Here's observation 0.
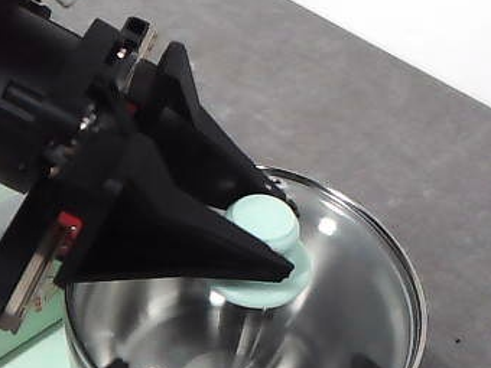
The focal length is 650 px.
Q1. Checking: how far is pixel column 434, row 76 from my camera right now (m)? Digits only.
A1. 0.718

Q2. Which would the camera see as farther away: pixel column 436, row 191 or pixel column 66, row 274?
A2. pixel column 436, row 191

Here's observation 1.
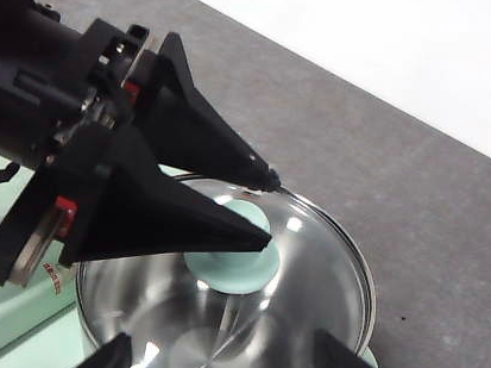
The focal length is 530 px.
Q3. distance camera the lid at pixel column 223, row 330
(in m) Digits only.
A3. 0.342

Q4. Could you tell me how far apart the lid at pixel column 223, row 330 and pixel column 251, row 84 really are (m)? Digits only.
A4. 0.425

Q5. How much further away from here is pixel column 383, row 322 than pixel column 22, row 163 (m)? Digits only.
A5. 0.235

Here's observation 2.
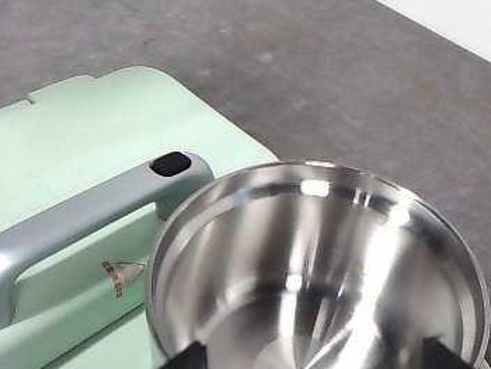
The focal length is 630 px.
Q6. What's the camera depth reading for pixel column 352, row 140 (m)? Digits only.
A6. 0.580

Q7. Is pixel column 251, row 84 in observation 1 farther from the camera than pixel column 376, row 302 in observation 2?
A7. yes

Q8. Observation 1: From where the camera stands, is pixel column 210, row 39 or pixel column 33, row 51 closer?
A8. pixel column 33, row 51

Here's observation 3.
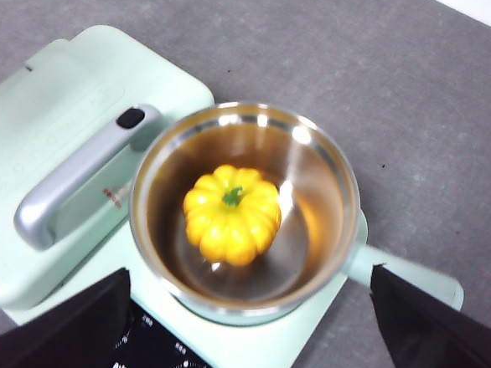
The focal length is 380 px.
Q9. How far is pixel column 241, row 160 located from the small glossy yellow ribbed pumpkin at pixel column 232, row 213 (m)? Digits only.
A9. 0.054

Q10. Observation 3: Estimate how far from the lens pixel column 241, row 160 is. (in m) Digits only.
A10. 0.321

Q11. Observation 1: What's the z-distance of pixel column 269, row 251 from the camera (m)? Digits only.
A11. 0.266

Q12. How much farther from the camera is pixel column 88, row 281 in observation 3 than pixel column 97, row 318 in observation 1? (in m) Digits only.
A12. 0.045

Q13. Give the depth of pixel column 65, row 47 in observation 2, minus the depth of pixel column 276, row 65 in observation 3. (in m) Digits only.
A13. 0.166

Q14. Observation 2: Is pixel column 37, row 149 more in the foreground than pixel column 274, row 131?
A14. yes

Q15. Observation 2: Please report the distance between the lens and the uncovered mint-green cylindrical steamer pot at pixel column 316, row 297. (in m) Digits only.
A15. 0.361

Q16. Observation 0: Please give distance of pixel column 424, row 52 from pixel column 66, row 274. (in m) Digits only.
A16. 0.592

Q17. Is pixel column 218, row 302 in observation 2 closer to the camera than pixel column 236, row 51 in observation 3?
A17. yes

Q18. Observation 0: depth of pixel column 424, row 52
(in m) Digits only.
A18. 0.719

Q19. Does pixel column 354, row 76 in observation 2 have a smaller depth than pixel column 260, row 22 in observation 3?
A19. no

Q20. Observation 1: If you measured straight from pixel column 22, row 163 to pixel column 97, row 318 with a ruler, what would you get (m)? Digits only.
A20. 0.092

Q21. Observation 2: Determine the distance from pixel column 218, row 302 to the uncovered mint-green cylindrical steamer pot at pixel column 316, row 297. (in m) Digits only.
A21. 0.060

